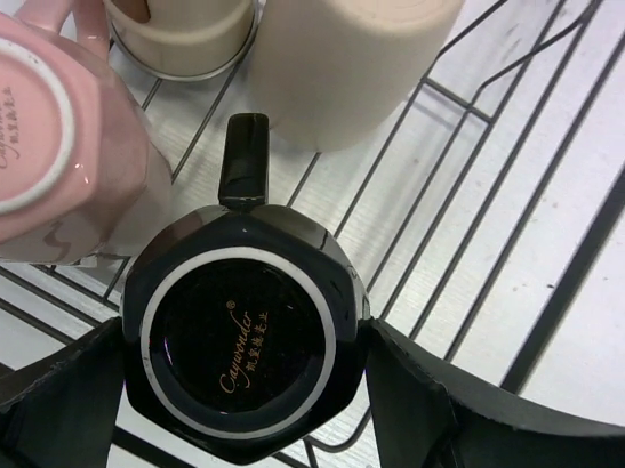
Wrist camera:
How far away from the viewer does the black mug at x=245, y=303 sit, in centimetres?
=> I'd estimate 11.8 centimetres.
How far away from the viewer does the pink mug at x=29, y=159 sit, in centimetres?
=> I'd estimate 11.7 centimetres.
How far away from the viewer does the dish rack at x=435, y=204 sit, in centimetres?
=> I'd estimate 26.6 centimetres.
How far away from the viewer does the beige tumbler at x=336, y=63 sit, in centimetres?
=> I'd estimate 15.3 centimetres.
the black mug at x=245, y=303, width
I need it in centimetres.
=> About 6.8 centimetres.
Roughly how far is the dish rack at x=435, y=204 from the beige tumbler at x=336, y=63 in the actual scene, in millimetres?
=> Best guess: 140 millimetres.
